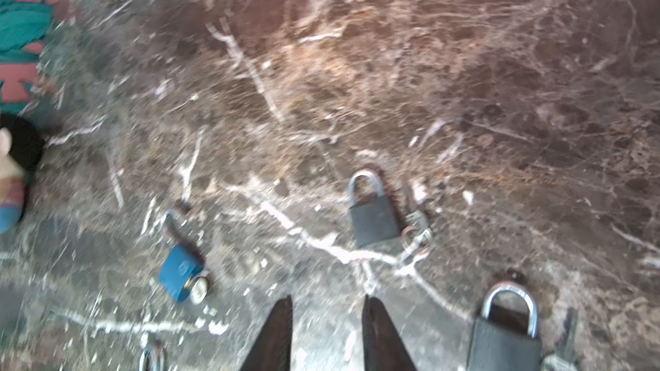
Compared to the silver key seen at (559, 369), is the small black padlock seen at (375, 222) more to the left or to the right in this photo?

left

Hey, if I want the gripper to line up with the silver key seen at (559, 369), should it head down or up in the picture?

down

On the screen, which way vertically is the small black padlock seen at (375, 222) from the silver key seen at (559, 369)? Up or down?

up

